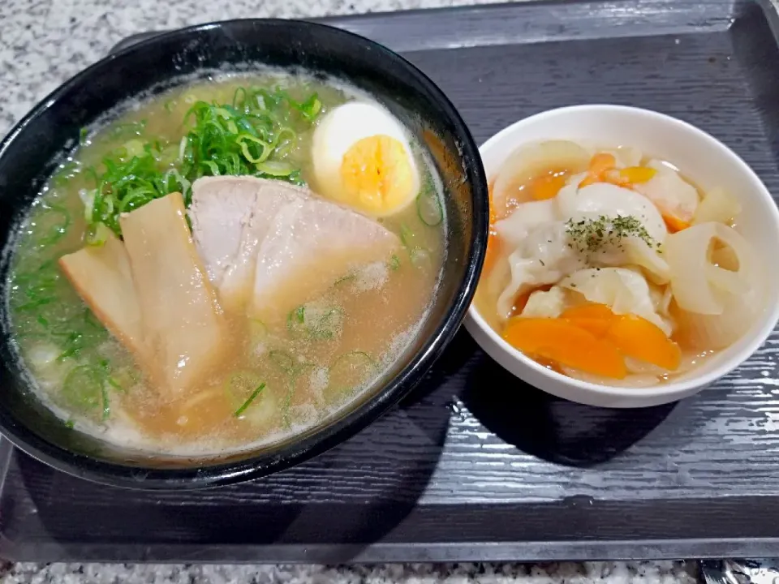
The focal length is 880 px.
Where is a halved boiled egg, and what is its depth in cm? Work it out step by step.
Position in the image: (364, 160)
Endpoints: (328, 112), (402, 209)
Apparent size = √((402 − 328)² + (209 − 112)²) = 122 px
Actual size ≈ 5.1 cm
Distance from the camera = focal length × actual size ÷ apparent size = 880 × 5.1 ÷ 122 = 36.8 cm
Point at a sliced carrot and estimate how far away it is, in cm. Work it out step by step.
Position in the image: (565, 345)
Endpoints: (506, 326), (626, 370)
Apparent size = √((626 − 506)² + (370 − 326)²) = 128 px
Actual size ≈ 4.9 cm
Distance from the camera = focal length × actual size ÷ apparent size = 880 × 4.9 ÷ 128 = 33.7 cm
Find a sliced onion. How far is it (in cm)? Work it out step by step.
Position in the image: (532, 166)
Endpoints: (492, 191), (578, 144)
Apparent size = √((578 − 492)² + (191 − 144)²) = 98 px
Actual size ≈ 4.3 cm
Distance from the camera = focal length × actual size ÷ apparent size = 880 × 4.3 ÷ 98 = 38.6 cm
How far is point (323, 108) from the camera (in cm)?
38.1
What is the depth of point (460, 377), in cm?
36.0
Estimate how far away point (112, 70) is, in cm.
36.6
